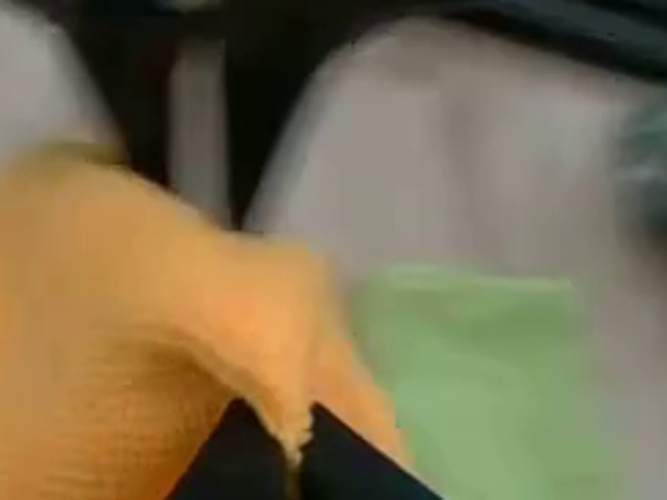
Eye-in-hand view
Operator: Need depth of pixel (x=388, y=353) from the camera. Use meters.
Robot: 0.354 meters
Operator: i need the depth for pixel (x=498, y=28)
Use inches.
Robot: 21.7 inches
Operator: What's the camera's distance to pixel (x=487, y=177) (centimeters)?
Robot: 47.7 centimeters
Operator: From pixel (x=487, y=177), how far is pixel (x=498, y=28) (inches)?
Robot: 4.7 inches
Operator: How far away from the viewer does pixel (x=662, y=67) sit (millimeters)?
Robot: 591 millimeters
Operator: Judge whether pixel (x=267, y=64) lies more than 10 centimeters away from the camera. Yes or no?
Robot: yes
